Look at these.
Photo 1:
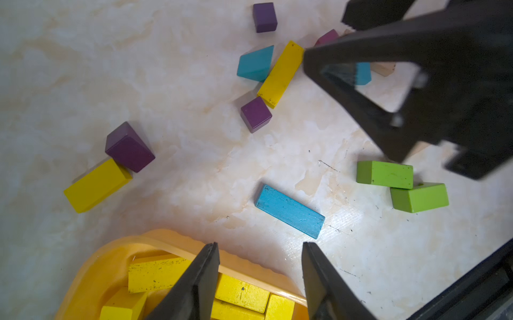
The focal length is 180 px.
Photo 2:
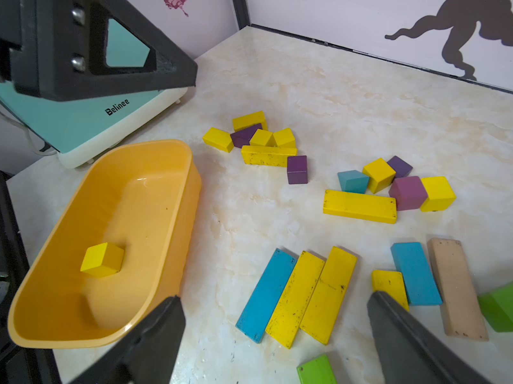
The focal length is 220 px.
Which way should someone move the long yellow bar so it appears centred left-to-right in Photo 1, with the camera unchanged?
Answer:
right
